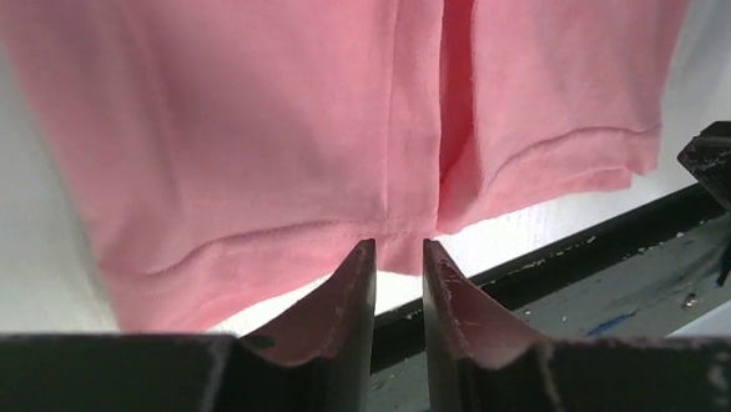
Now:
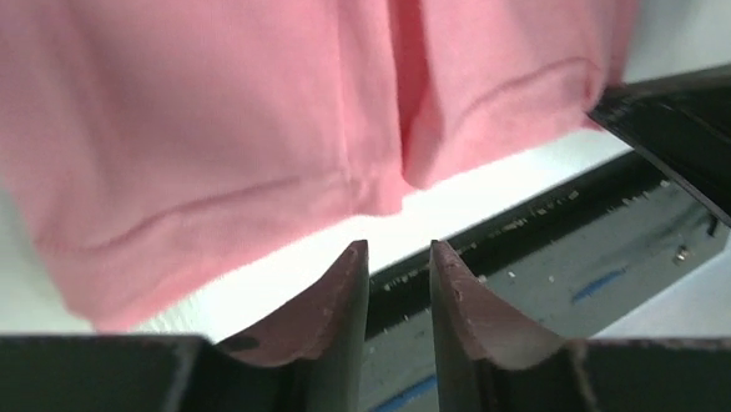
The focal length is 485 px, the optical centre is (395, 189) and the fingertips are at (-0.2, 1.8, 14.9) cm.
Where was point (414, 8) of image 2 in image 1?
[465, 76]
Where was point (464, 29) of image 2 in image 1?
[509, 96]
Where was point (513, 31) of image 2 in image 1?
[551, 99]
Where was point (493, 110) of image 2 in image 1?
[522, 166]
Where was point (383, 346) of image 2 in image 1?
[402, 373]
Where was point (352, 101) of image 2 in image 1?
[396, 155]
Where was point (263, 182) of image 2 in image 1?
[303, 222]
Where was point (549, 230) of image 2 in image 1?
[566, 272]
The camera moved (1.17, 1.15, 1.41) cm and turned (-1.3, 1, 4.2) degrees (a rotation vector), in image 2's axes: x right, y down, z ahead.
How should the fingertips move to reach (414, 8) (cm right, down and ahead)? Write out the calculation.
In image 1: (465, 76)
Lens distortion: small
Corrected for the turn = (465, 76) rotated by (1.3, -1, -4.2) degrees = (448, 60)
Shift in y = 60 - 8 = 52 px
Pixels from centre = 60 - 189 = -129 px
Depth = (focal length * move down - pixels from centre * move ahead) / shift = (485 * 1.15 - (-129) * 1.41) / 52 = (557.75 - (-181.89)) / 52 = 739.64 / 52 = 14.2 cm
Right of the camera = (x - centre x) * depth / focal length = (414 - 395) * 14.2 / 485 = 0.6 cm
Down from the camera = (y - centre y) * depth / focal length = (8 - 189) * 14.2 / 485 = -5.3 cm
Offset = (right, down, depth) - fingertips = (0.6, -5.3, 14.2) - (-0.2, 1.8, 14.9) = (0.8, -7.1, -0.7) cm
Between the fingers? no
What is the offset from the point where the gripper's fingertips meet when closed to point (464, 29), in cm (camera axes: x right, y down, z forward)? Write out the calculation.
In image 1: (509, 96)
Lens distortion: small
Corrected for the turn = (509, 96) rotated by (1.3, -1, -4.2) degrees = (493, 77)
Shift in y = 77 - 29 = 48 px
Pixels from centre = 77 - 189 = -112 px
Depth = (focal length * move down - pixels from centre * move ahead) / shift = (485 * 1.15 - (-112) * 1.41) / 48 = (557.75 - (-157.92)) / 48 = 715.67 / 48 = 14.9 cm
Right of the camera = (x - centre x) * depth / focal length = (464 - 395) * 14.9 / 485 = 2.1 cm
Down from the camera = (y - centre y) * depth / focal length = (29 - 189) * 14.9 / 485 = -4.9 cm
Offset = (right, down, depth) - fingertips = (2.1, -4.9, 14.9) - (-0.2, 1.8, 14.9) = (2.3, -6.7, 0.0) cm
Between the fingers? no
